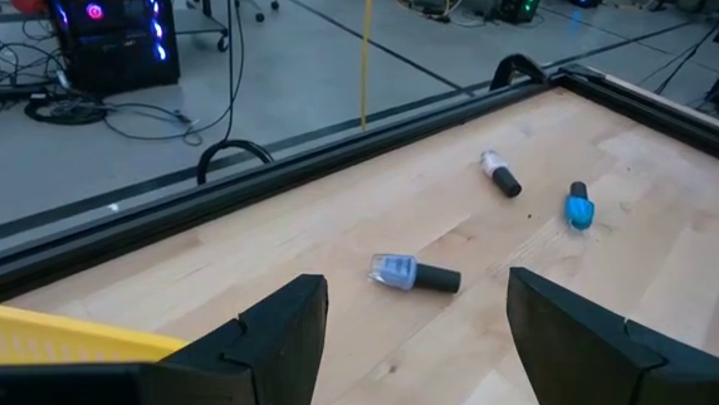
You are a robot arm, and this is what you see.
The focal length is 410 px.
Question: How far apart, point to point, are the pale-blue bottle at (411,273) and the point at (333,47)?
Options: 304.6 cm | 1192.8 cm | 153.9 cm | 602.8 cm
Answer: 304.6 cm

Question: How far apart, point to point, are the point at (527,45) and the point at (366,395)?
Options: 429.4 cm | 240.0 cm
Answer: 429.4 cm

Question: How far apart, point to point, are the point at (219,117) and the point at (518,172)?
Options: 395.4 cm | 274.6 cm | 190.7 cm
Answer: 190.7 cm

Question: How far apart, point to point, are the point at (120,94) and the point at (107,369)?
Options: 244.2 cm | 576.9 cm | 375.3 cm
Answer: 244.2 cm

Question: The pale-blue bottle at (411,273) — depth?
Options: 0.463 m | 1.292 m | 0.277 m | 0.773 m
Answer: 0.277 m

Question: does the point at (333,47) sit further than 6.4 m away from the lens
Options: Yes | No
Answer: No

